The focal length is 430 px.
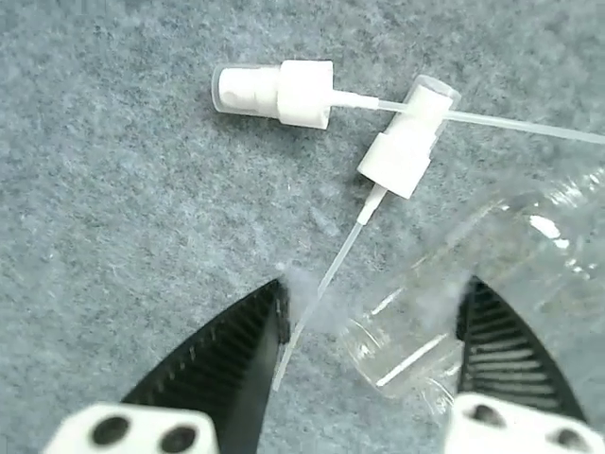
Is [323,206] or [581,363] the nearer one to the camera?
[323,206]

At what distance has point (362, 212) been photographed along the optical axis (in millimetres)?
184

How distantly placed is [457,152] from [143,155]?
0.128 meters

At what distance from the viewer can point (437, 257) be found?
7.56 inches

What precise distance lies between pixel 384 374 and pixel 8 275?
0.178m

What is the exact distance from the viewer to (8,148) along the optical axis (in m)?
0.170

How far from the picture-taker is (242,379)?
9.3 centimetres

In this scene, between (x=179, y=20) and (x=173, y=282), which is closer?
(x=179, y=20)

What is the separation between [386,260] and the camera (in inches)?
7.57

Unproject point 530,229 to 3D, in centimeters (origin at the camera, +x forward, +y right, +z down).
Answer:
(18.8, 10.0, 0.1)

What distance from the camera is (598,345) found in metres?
0.206

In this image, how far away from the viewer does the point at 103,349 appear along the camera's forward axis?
19.8cm

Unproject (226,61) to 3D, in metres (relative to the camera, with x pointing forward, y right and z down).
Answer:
(0.160, -0.028, -0.062)

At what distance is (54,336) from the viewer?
0.643 feet

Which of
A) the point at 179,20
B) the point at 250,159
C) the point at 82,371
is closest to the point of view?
the point at 179,20

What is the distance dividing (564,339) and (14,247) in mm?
253

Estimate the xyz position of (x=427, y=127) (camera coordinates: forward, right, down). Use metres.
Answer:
(0.159, 0.047, -0.037)

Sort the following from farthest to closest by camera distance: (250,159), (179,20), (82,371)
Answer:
(82,371) > (250,159) > (179,20)

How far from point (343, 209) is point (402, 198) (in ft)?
0.084

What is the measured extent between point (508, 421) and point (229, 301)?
0.136m

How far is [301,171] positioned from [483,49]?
8.4cm

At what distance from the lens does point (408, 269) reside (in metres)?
0.194

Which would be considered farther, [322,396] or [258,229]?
[322,396]
